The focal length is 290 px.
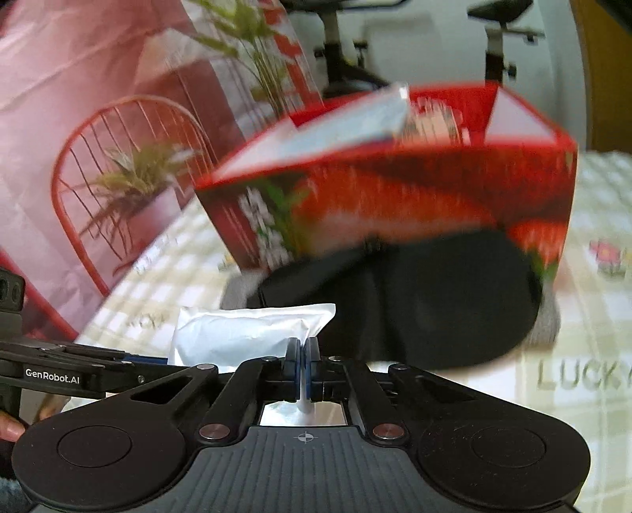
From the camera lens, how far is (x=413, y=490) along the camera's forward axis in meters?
0.039

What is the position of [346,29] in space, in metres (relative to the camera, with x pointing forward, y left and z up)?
(0.968, -0.196, 1.109)

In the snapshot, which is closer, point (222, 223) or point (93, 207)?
point (222, 223)

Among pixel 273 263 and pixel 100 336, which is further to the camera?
pixel 100 336

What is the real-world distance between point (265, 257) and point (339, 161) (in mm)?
129

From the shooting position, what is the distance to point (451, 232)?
0.179 m

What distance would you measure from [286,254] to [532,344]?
0.710ft

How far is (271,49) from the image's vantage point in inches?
28.46

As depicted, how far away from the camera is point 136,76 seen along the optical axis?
1.535 ft

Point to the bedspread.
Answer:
(593,394)

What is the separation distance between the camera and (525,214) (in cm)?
14.9

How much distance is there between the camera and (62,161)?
0.404 m

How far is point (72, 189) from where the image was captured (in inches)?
17.21

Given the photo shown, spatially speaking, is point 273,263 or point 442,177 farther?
point 273,263

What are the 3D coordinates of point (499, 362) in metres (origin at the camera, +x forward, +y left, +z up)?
(0.163, -0.136, -0.060)

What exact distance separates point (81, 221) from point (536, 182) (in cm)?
68.2

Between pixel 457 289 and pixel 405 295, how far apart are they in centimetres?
3.5

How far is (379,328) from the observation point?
0.197 meters
